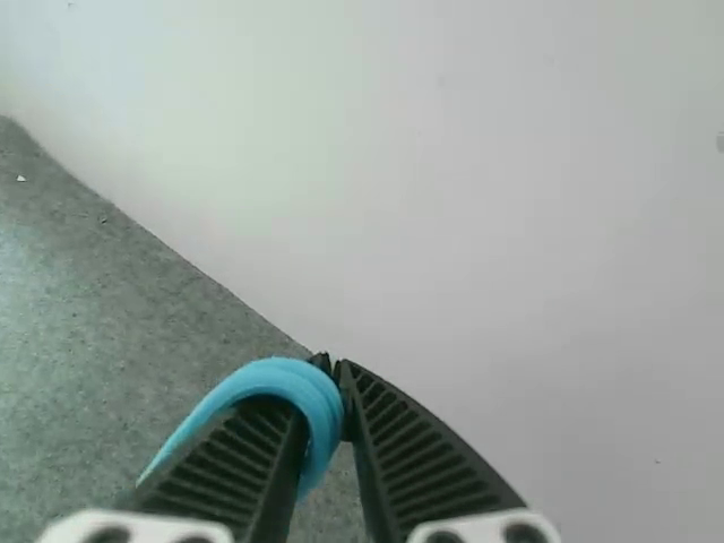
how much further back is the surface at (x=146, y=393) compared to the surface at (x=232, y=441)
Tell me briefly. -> Depth difference is 316 mm.
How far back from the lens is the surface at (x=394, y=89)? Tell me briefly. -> It's about 355 mm away.
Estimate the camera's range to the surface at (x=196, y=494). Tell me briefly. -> I'd say 81 mm.
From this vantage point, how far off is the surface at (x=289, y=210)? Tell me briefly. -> The surface at (x=289, y=210) sits about 446 mm away.
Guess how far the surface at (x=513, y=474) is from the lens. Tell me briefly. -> The depth is 460 mm.
